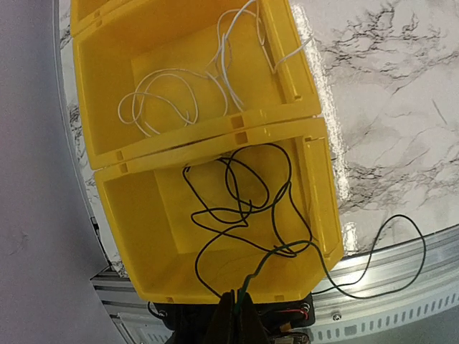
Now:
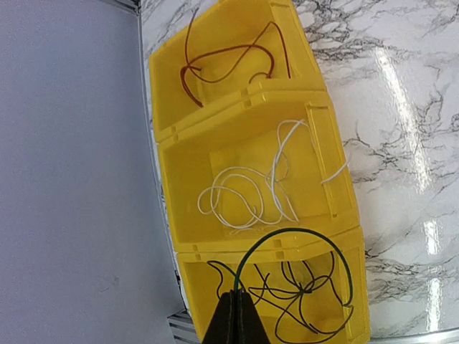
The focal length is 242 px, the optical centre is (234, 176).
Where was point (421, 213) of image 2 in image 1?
[378, 112]
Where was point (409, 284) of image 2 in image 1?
[372, 190]
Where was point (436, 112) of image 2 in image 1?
[388, 20]
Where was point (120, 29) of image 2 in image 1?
out of view
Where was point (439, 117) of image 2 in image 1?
[391, 25]
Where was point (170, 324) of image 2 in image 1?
[95, 287]
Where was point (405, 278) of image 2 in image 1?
[368, 183]
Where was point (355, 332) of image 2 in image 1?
[329, 246]
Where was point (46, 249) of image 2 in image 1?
out of view
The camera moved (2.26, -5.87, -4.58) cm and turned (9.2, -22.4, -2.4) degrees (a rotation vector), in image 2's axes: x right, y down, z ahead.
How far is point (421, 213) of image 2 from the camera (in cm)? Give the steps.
In image 1: (378, 112)
Lens distortion: too large to triangulate
Depth by eye ≈ 17.4 cm
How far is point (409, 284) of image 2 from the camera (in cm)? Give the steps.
In image 1: (372, 190)
Lens distortion: too large to triangulate
Depth by eye ≈ 17.7 cm
